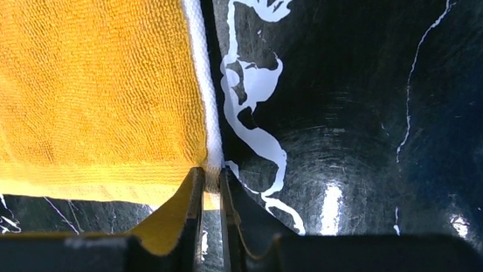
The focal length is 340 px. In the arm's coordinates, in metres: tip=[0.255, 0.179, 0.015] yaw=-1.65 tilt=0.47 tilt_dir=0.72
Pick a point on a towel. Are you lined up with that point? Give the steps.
Towel: pixel (73, 91)
Spot straight below the gripper: (212, 174)
Gap right in the picture ≈ -0.063 m
Gap up in the picture ≈ 0.032 m
Picture right, in the arm's axes = (cos(yaw), sin(yaw)) = (cos(-1.65), sin(-1.65)) = (-0.079, -0.997)
Picture up, in the arm's axes = (-sin(yaw), cos(yaw)) = (0.997, -0.079)
Move = gap right × picture right + gap up × picture up = -0.063 × (-0.079, -0.997) + 0.032 × (0.997, -0.079) = (0.037, 0.060) m
Goal = tip + move = (0.255, 0.179) + (0.037, 0.060) = (0.292, 0.239) m
Distance to move = √(0.037² + 0.060²) = 0.070 m
Lined up (within 0.02 m)? 0.070 ≥ 0.02, so no
